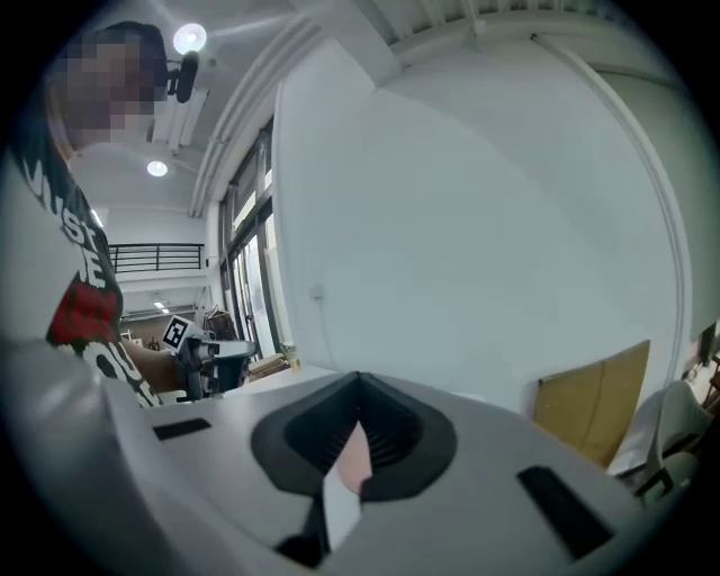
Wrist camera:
Operator: nearer the camera? the spot at pixel (227,244) or the spot at pixel (262,233)
Reply in plain English.
Robot: Should be the spot at pixel (262,233).
Operator: Distance from camera: which is greater, the spot at pixel (459,285) or the spot at pixel (385,325)? Reply in plain English.
Robot: That's the spot at pixel (385,325).
Operator: Of the spot at pixel (507,347) and the spot at pixel (258,293), is the latter farther from the camera? True or false?
Robot: true
